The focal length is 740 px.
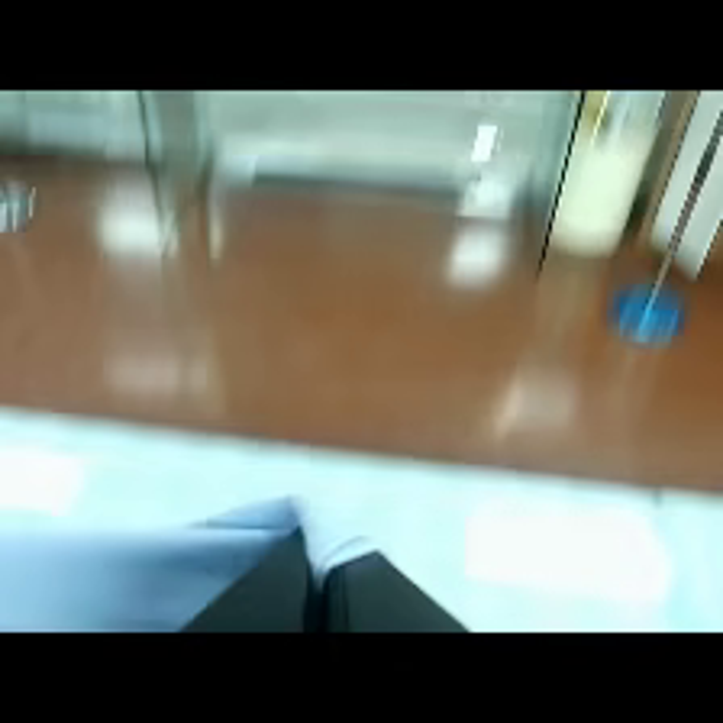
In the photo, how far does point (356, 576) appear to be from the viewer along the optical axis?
158mm

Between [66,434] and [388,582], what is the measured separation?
845 millimetres

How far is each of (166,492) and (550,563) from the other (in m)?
0.442

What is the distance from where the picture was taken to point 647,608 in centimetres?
77.3

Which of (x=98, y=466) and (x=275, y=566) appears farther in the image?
(x=98, y=466)

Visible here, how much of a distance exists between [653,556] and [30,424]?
0.760 m

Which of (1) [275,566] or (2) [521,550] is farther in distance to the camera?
(2) [521,550]

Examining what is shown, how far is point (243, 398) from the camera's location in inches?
39.62

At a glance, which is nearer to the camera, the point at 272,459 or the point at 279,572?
the point at 279,572

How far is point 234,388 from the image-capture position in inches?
40.12

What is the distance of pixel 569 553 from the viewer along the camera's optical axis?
81.8 centimetres

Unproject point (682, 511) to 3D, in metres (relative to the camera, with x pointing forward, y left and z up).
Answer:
(0.865, -0.430, -0.128)

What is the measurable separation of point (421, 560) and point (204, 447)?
301 millimetres

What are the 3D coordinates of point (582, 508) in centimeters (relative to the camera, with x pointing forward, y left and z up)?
(86.5, -31.4, -12.5)

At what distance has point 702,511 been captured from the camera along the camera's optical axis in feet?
2.838

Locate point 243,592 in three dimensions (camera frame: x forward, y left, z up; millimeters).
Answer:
(147, 14, -38)

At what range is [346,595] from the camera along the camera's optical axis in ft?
0.516

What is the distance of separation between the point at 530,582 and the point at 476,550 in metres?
0.066

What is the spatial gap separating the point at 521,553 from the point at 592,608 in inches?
3.53

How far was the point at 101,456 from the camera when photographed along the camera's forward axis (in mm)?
906

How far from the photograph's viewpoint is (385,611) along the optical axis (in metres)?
0.138
